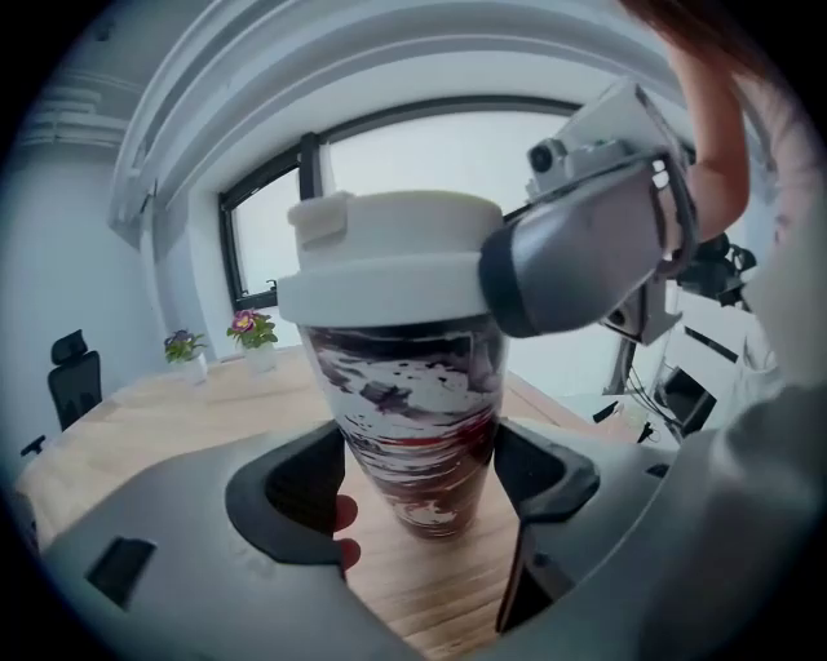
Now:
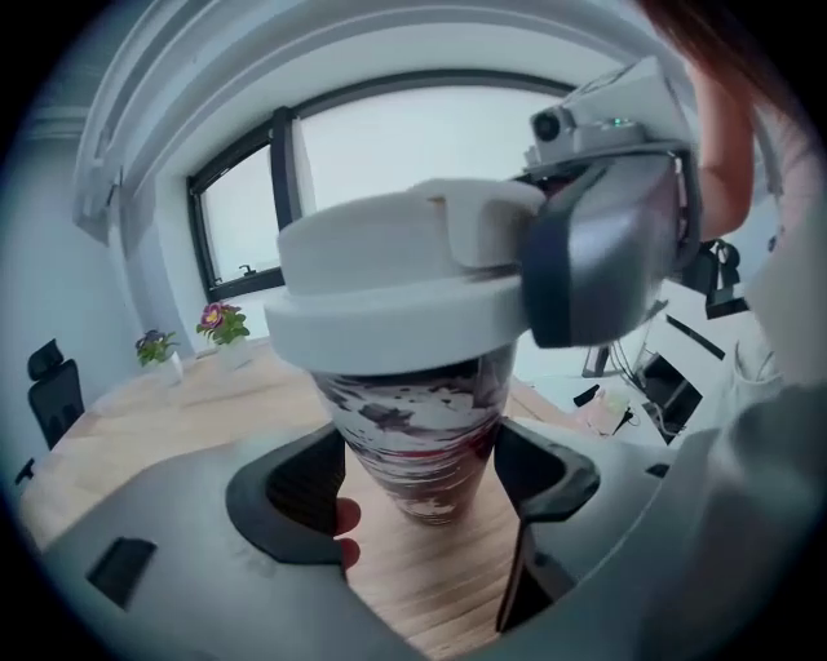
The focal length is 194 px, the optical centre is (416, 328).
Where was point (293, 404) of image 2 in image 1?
[318, 405]
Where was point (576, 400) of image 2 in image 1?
[595, 417]
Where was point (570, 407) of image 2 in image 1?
[590, 422]
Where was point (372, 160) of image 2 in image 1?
[394, 185]
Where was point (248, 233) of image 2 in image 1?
[276, 249]
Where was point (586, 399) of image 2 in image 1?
[604, 415]
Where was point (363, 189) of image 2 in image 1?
hidden
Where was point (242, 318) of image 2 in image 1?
[271, 326]
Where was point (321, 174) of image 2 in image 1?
hidden
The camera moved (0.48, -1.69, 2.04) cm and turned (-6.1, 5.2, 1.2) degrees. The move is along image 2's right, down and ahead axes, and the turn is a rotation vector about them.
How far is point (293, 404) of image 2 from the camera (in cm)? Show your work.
In image 1: (318, 405)
Lens distortion: too large to triangulate
Depth ≈ 24.4 cm
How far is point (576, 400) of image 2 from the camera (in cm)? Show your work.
In image 1: (595, 417)
Lens distortion: too large to triangulate
Depth ≈ 50.8 cm
